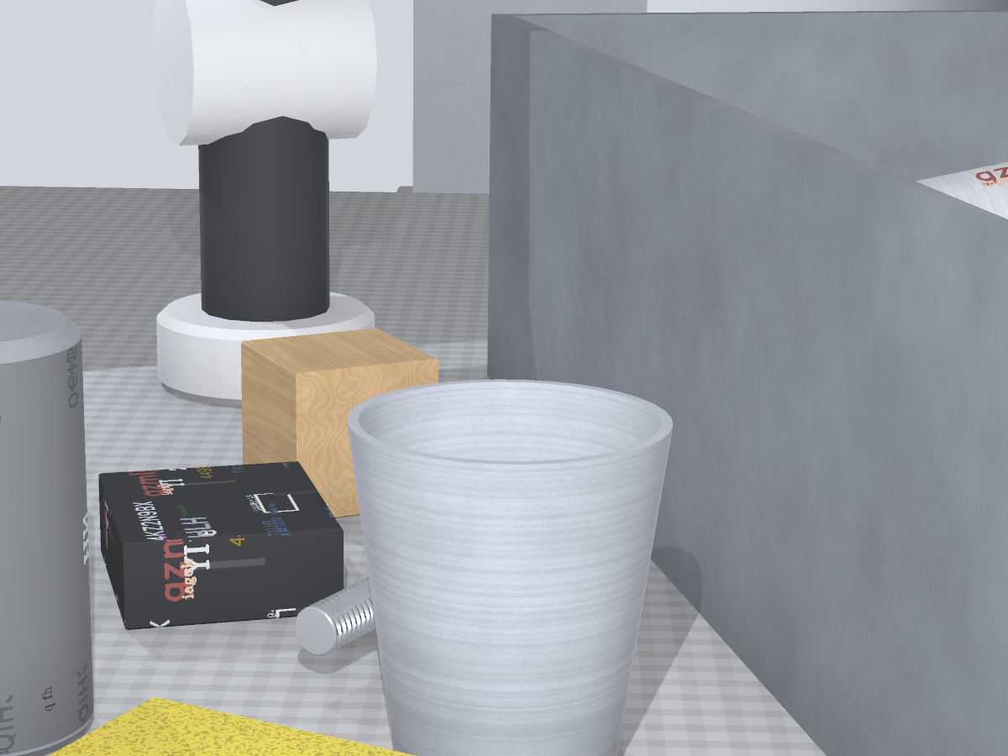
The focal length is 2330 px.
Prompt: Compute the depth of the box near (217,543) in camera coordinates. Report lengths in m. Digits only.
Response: 0.762

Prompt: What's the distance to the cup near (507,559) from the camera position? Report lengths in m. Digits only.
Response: 0.604

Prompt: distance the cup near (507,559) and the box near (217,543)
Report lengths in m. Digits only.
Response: 0.185

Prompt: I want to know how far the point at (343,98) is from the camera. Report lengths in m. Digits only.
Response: 1.032

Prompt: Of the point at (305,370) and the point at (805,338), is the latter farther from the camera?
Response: no

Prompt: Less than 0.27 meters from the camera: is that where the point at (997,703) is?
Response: no

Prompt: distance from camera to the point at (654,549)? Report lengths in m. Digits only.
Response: 0.835

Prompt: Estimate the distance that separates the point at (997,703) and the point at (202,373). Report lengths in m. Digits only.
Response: 0.554

